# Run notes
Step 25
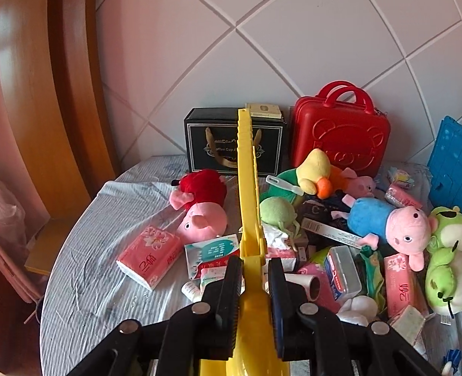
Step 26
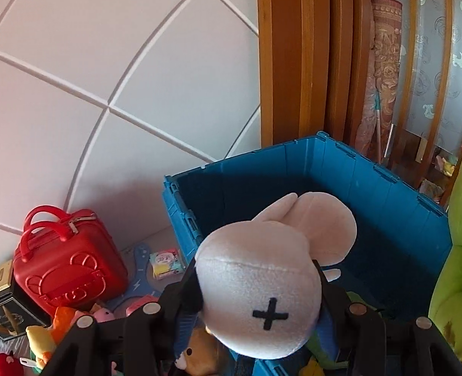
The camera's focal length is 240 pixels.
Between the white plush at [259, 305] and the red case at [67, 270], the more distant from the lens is the red case.
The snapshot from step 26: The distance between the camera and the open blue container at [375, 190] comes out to 43.2 centimeters.
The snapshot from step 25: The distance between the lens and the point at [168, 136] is 80.3 centimeters.
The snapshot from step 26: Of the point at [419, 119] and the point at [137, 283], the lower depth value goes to the point at [137, 283].
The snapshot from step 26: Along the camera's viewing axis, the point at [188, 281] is 9.0 centimeters out.
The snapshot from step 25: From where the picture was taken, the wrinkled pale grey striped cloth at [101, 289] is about 40.8 centimeters away.
